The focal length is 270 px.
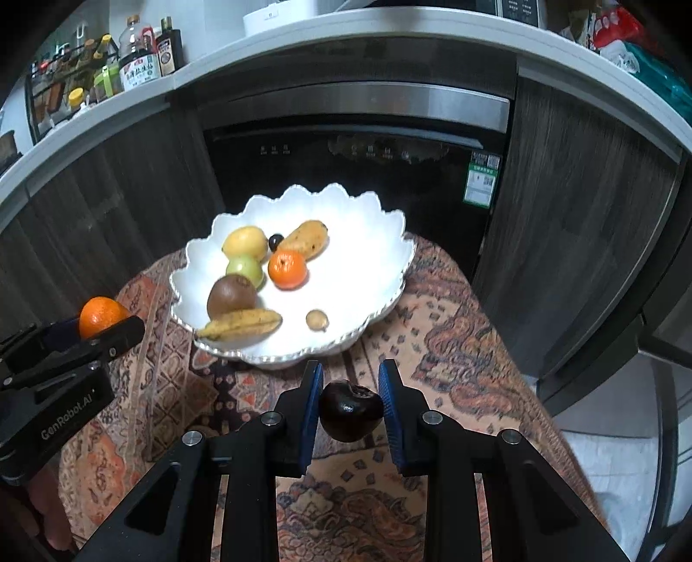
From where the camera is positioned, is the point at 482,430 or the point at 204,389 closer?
the point at 482,430

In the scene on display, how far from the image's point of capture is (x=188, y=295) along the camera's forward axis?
0.887 feet

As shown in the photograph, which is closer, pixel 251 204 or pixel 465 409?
pixel 465 409

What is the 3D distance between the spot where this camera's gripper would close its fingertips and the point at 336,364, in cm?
13.7

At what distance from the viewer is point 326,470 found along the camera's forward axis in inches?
7.52

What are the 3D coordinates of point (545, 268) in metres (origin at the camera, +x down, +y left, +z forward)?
(-0.052, -0.351, 0.383)

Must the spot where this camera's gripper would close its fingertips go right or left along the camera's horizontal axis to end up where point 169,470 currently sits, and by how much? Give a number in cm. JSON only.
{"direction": "left", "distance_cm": 4.9}

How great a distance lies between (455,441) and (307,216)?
36.7cm

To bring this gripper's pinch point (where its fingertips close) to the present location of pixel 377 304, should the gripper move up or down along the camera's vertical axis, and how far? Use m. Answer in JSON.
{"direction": "up", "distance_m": 0.030}

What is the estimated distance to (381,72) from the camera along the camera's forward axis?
271mm

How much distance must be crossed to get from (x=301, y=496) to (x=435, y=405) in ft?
0.47

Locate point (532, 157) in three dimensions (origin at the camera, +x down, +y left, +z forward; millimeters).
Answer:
(-196, -255, 270)

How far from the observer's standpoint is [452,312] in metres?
0.29

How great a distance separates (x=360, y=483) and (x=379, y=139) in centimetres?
43.1

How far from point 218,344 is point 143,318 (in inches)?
8.32

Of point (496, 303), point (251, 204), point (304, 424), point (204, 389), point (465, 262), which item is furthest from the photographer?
point (496, 303)

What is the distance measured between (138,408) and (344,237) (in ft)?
1.15

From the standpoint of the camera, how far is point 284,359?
19.5cm

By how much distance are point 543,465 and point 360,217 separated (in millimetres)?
345

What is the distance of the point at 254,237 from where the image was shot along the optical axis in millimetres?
329

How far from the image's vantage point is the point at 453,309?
0.29 meters

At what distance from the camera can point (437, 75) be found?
0.25m

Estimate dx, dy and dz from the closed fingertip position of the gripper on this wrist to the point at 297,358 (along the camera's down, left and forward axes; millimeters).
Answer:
(11, 42, 75)

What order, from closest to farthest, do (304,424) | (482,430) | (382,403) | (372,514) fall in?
(304,424) < (382,403) < (372,514) < (482,430)

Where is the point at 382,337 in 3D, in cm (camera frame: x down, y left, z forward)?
(4.2, -3.5, 27.8)

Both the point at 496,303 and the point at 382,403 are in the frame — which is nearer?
the point at 382,403

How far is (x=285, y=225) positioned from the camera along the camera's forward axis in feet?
1.25
